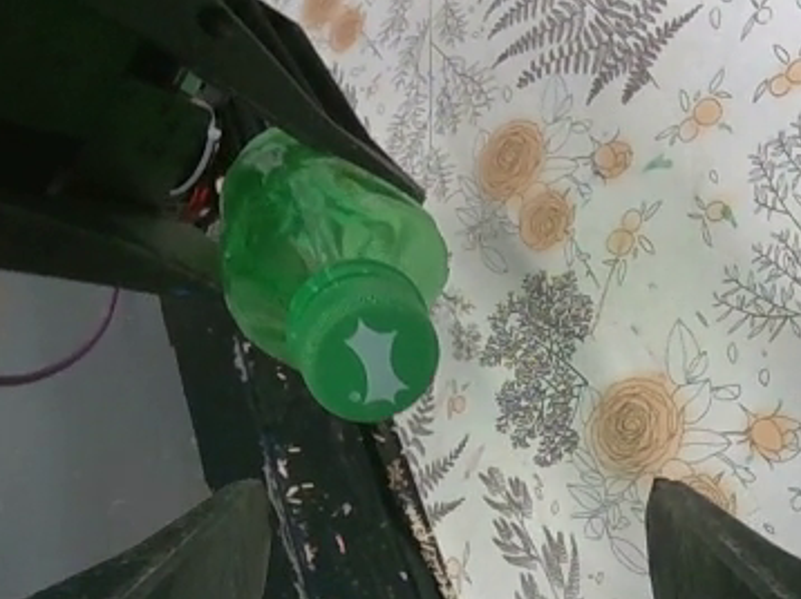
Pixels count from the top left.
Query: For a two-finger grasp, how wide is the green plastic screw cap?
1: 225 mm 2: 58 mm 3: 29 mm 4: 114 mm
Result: 3: 29 mm
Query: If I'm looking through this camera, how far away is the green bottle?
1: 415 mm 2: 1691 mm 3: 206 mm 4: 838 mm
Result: 3: 206 mm
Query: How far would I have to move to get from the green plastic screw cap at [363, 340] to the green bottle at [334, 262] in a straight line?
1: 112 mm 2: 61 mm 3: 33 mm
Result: 3: 33 mm
